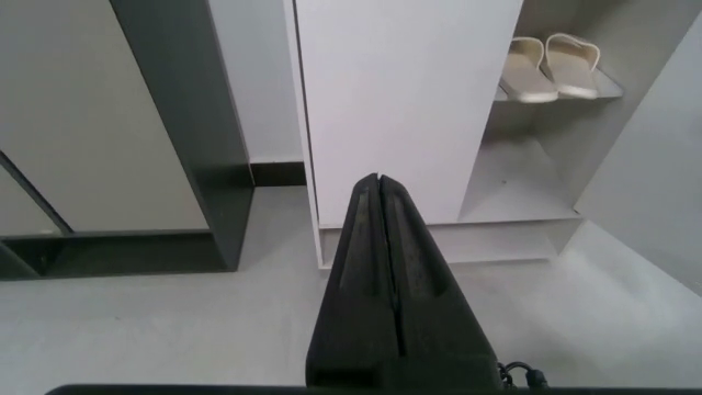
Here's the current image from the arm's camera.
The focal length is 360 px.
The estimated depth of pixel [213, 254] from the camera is 30.1in.
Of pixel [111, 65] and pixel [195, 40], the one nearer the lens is pixel [111, 65].
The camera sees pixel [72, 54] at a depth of 16.6in.
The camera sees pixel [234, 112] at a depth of 30.9in.
